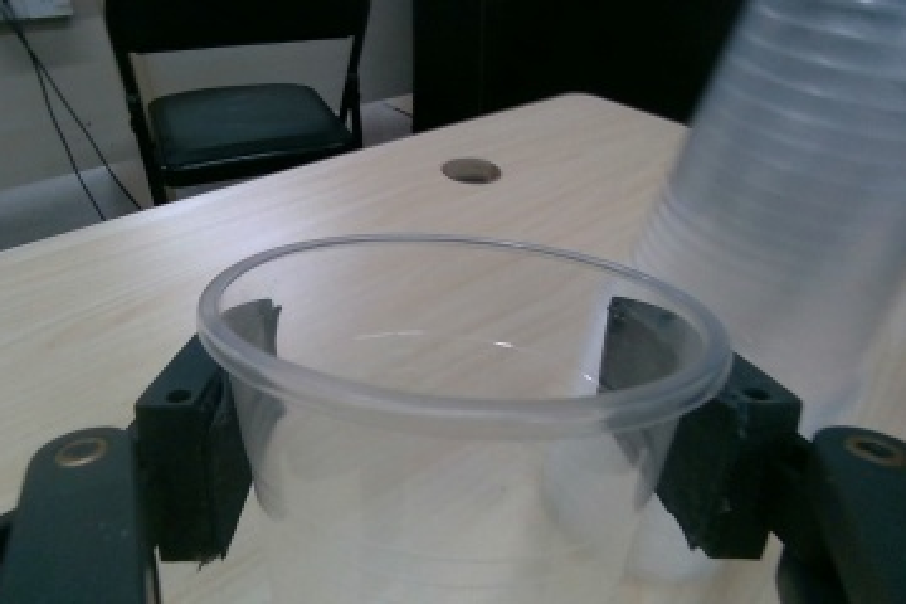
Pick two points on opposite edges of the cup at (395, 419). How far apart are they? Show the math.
Actual span ~ 5.4 cm
Edges: (240, 419), (675, 419)
Apparent span = 675 - 240 = 435 px
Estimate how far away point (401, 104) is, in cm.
203.0
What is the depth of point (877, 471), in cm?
6.0
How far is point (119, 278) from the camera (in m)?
0.320
